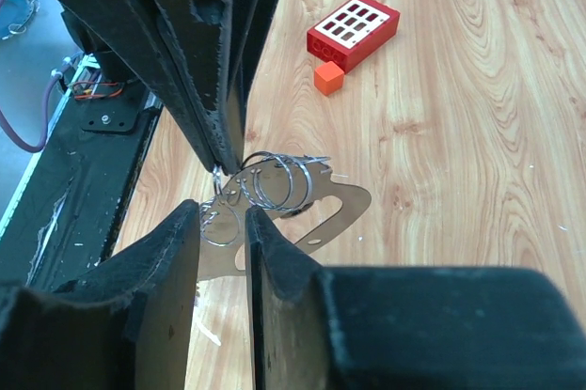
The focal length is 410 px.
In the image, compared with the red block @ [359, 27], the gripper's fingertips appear lower.
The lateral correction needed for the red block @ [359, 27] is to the right.
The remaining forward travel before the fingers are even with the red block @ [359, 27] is 349 mm.
